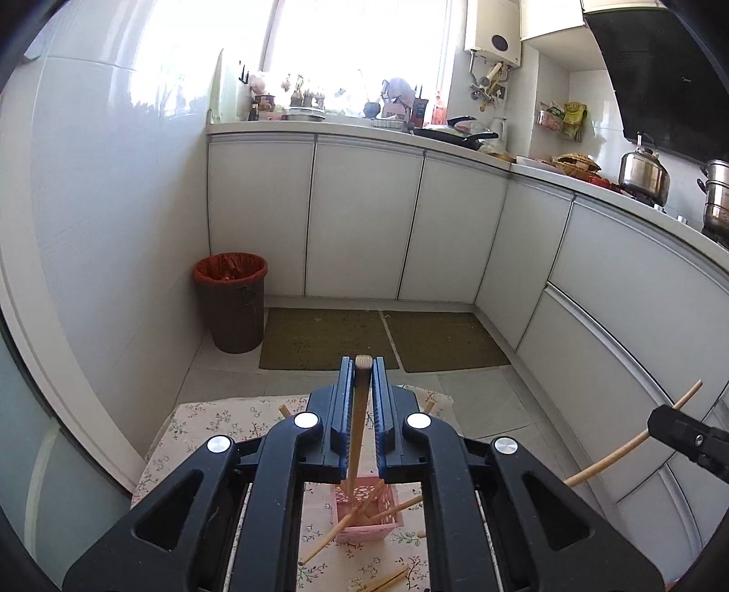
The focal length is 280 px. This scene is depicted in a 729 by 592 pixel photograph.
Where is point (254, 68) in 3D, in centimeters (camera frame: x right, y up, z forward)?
(-58.3, 122.2, 103.1)

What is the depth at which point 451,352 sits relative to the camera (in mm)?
1088

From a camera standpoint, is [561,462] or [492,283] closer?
[561,462]

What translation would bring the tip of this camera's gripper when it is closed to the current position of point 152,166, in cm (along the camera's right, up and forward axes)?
(-51.8, 35.5, 35.3)

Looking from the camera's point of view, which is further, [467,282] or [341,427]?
[467,282]

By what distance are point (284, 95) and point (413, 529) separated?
1748 mm

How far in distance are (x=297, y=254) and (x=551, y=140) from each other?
57.94 inches

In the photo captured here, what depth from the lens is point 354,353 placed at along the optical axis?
1.022 meters

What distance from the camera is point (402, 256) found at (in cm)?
113.1

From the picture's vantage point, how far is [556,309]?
0.785 metres

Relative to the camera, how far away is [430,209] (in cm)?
104.5

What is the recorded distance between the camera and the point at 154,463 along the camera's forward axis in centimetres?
29.7

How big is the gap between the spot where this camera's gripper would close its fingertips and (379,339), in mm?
997

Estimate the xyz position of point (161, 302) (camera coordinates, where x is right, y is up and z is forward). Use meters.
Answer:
(-0.560, -0.012, 0.631)

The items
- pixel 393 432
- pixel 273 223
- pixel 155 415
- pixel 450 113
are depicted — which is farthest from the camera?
pixel 450 113

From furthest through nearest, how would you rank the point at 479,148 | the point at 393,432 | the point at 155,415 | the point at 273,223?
the point at 479,148, the point at 273,223, the point at 155,415, the point at 393,432

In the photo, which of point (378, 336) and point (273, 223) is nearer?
point (273, 223)

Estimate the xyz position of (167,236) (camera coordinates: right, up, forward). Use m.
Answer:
(-0.550, 0.172, 0.631)

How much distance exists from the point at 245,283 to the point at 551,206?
1.049 m

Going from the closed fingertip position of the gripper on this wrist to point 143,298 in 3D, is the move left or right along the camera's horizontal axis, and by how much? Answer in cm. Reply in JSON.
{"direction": "left", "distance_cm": 54.1}

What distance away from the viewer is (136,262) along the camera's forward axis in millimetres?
491

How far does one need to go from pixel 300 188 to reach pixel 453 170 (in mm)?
583

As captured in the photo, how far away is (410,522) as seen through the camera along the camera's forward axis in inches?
12.03

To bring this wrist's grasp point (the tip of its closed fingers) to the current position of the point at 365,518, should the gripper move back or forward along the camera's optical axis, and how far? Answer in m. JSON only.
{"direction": "forward", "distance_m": 0.130}

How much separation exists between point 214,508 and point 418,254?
3.769 feet

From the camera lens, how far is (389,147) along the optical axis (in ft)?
2.961

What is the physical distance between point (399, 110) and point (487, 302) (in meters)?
1.068
